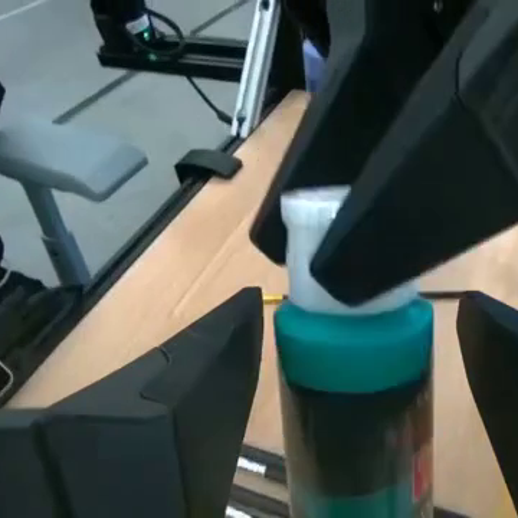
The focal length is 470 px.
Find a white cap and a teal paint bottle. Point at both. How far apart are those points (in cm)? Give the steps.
White cap: at (310, 206), depth ≈ 8.8 cm
Teal paint bottle: at (354, 351), depth ≈ 8.7 cm
Gap in the image plane ≈ 2.8 cm
Depth gap = 8.8 - 8.7 = 0.1 cm
Distance = √(gap in the image plane² + depth gap²) = √(2.8² + 0.1²) = 2.8 cm
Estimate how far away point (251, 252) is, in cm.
35.3
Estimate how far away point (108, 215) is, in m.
1.67
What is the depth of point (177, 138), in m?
2.02
